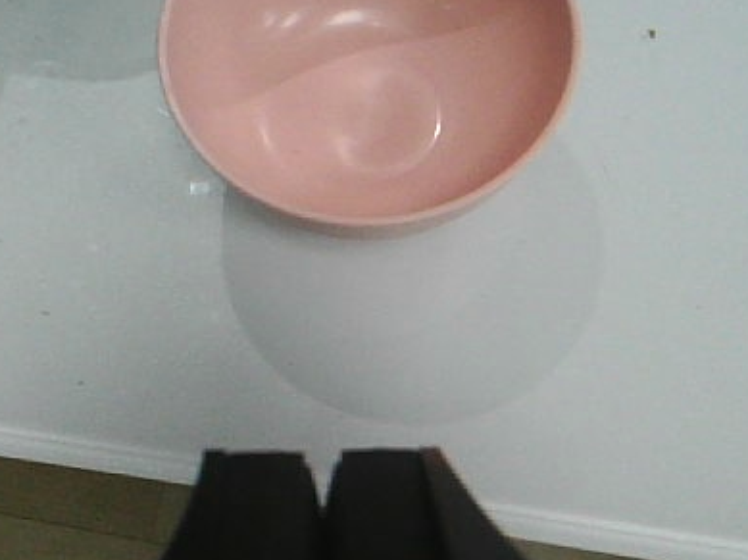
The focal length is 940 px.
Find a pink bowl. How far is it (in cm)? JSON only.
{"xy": [370, 33], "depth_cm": 35.7}
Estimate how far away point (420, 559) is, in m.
0.088
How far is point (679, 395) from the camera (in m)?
0.311
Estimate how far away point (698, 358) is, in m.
0.315
